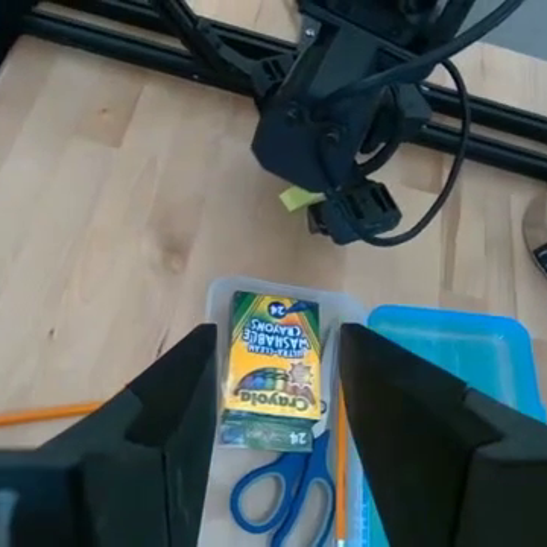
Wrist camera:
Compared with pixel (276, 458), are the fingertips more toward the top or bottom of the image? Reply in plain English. The fingertips are nearer the top of the image than pixel (276, 458).
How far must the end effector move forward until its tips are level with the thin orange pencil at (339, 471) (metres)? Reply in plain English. Counting only the direction the gripper points, the thin orange pencil at (339, 471) is ahead of the jaw tips by 0.200 metres.
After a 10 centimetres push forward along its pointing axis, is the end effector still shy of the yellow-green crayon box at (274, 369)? yes
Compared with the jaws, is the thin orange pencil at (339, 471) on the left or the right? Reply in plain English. To reach the thin orange pencil at (339, 471), the hand has to go right.
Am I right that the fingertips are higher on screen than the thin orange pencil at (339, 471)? Yes.
